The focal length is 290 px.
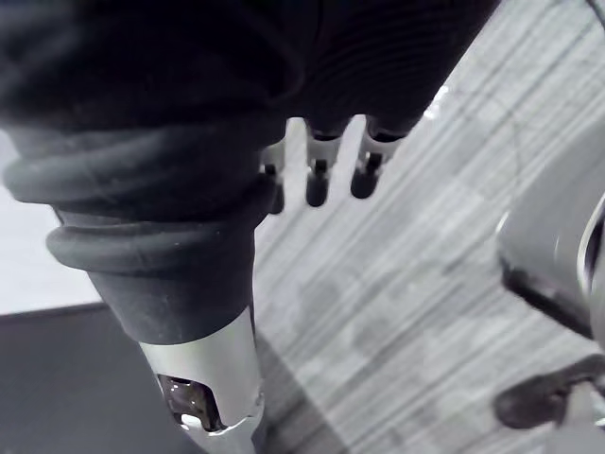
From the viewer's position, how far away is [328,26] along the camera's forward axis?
55 mm

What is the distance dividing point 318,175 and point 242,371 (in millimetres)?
124

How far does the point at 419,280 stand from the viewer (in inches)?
21.31

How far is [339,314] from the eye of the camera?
62.2cm

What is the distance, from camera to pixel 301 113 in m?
0.087

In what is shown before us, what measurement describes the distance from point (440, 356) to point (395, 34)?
1.942 feet

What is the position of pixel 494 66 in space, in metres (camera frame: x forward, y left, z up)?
(0.461, -0.327, 0.279)

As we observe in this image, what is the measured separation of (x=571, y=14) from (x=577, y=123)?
16.7 centimetres

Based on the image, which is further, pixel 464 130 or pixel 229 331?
pixel 464 130

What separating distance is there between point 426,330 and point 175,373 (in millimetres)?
560

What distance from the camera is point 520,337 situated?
18.37 inches

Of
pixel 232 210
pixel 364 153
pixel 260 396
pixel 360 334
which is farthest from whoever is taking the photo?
pixel 360 334

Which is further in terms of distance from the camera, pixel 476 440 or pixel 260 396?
pixel 476 440

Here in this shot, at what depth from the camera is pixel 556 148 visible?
1.408 ft

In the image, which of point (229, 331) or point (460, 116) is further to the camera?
point (460, 116)

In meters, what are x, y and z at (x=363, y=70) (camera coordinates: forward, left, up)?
(0.071, -0.017, 0.042)

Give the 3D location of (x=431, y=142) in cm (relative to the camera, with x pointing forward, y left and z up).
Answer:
(52.5, -25.1, 17.4)

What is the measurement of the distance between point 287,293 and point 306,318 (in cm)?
7.4

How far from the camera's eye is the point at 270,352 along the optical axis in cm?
72.3

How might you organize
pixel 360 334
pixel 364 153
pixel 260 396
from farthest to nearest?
1. pixel 360 334
2. pixel 364 153
3. pixel 260 396

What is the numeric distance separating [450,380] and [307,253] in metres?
0.369

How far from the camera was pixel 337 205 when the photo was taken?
0.617m

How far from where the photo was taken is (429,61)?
0.073 m
